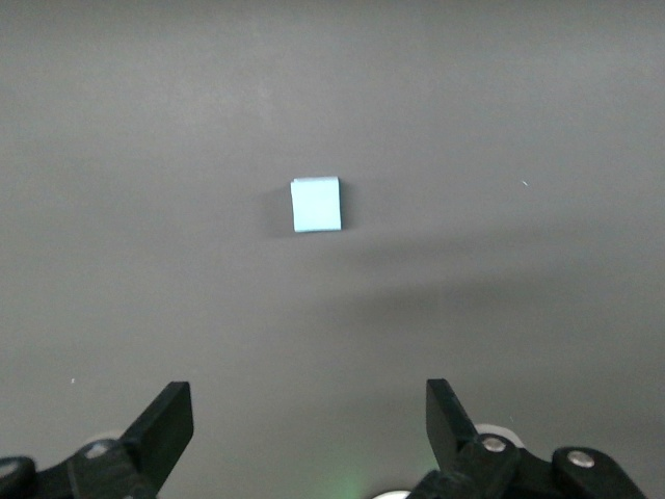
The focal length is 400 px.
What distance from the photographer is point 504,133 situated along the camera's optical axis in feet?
1.759

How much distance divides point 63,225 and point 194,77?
0.899 ft

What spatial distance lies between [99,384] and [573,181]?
2.485ft

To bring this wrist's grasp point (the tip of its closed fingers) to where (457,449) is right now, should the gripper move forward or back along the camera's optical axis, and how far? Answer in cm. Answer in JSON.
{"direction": "back", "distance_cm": 5.0}

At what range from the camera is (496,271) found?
22.95 inches

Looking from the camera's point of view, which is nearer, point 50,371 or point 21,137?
point 21,137

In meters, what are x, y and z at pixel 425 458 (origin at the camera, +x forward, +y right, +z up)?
(0.658, 0.148, -0.337)

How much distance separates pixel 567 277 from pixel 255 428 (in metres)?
0.532

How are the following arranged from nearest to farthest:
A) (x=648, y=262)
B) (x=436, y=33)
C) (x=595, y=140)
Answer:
(x=436, y=33) → (x=595, y=140) → (x=648, y=262)

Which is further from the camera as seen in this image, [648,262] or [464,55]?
[648,262]

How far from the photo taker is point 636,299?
0.598 meters

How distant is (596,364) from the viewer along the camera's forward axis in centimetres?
62.3

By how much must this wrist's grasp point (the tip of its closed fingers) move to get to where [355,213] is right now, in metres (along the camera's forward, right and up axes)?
(0.395, 0.038, 0.118)

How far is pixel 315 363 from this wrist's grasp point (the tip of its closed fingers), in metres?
0.461

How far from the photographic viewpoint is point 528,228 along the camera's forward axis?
0.568 metres

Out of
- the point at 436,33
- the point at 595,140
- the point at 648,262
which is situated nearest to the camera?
the point at 436,33

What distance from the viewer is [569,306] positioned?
59.8 cm

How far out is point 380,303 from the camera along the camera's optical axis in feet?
1.940

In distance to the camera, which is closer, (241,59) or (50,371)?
(241,59)

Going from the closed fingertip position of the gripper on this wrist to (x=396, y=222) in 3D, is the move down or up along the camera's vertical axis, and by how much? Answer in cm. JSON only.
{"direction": "up", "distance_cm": 10.5}

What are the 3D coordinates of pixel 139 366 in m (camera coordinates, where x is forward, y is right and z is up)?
(0.609, -0.298, -0.171)

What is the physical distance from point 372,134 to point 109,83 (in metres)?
0.345

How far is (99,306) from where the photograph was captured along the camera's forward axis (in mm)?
584

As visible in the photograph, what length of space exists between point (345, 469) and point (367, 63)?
61.6 cm

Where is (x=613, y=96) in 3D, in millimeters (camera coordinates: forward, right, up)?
(527, 367, 209)

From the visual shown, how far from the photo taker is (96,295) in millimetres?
580

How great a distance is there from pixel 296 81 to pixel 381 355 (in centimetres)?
40.5
